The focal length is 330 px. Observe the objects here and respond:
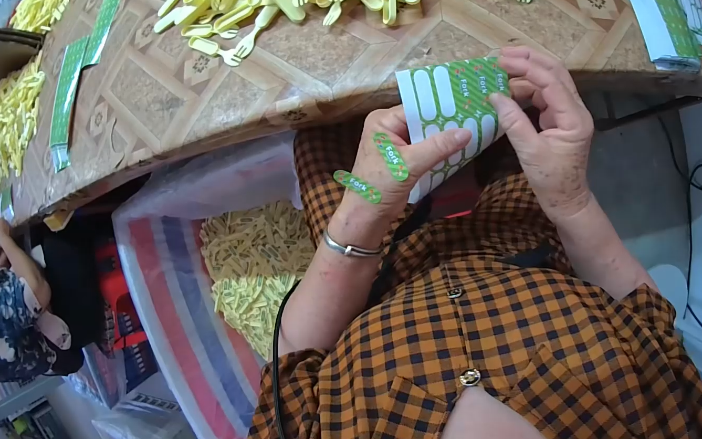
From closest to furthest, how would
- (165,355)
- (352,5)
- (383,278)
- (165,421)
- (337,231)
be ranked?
(337,231), (352,5), (383,278), (165,355), (165,421)

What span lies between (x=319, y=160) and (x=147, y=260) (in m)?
0.67

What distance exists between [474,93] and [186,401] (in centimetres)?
99.7

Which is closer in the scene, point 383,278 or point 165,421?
point 383,278

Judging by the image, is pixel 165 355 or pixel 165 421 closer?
pixel 165 355

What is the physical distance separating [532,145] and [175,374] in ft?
3.22

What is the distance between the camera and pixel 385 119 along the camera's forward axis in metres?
0.26

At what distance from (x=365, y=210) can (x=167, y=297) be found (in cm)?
86.5

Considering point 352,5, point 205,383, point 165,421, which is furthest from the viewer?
point 165,421

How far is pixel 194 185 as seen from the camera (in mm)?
684

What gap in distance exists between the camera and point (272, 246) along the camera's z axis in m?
1.04

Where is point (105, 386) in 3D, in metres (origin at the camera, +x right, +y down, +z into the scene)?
(-1.137, 0.737, 1.005)

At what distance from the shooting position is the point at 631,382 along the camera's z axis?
0.424 ft

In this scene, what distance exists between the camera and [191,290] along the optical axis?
3.213 feet

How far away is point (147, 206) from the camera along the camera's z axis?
2.377 ft

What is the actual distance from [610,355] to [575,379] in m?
0.03

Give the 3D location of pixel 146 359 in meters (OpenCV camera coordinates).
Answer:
(-1.105, 0.727, 1.359)

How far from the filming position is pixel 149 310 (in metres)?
0.77

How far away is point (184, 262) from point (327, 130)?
0.77 meters

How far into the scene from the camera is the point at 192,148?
418mm

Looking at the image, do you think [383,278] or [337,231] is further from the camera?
[383,278]

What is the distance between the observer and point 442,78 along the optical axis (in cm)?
23.4

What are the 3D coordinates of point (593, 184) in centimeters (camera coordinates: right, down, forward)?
(93.8, -13.7, 100.6)
